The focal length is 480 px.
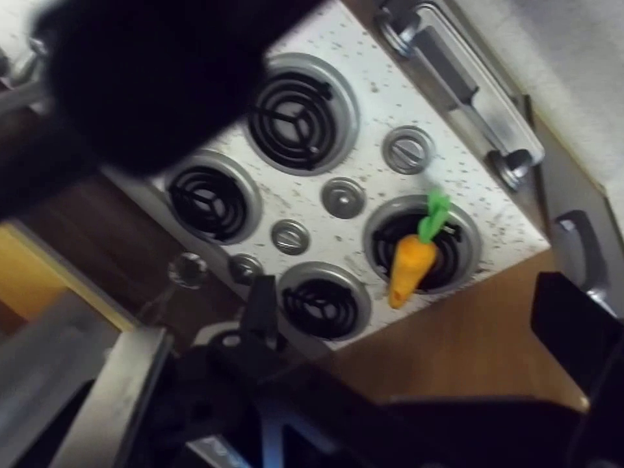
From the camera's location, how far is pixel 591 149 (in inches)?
37.59

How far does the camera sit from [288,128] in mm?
518

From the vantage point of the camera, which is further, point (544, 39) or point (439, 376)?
point (544, 39)

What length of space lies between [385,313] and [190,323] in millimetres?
255

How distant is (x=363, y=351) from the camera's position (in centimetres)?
60.4

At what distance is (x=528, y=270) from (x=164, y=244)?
1.512ft

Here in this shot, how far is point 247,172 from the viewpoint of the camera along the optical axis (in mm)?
574

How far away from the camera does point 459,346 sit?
0.465 metres

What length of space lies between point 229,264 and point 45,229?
0.732ft

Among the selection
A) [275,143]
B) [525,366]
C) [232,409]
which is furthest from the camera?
[275,143]

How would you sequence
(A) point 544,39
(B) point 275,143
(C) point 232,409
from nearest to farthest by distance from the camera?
(C) point 232,409
(B) point 275,143
(A) point 544,39

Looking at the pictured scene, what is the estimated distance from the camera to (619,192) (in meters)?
0.981

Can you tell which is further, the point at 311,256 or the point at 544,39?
the point at 544,39

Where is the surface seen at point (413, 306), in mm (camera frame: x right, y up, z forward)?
(127, -90, 587)

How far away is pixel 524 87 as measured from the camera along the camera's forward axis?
3.075ft

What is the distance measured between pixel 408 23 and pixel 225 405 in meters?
0.453

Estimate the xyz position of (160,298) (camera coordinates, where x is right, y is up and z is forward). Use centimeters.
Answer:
(-19.5, -8.3, 62.5)

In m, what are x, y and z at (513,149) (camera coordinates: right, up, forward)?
(0.218, 0.092, 0.509)

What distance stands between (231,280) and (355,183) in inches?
9.90

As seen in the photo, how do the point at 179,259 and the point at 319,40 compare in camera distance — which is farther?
the point at 179,259

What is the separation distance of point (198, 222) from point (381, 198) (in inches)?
9.54

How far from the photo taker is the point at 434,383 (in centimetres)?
44.4

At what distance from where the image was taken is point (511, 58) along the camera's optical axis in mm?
917
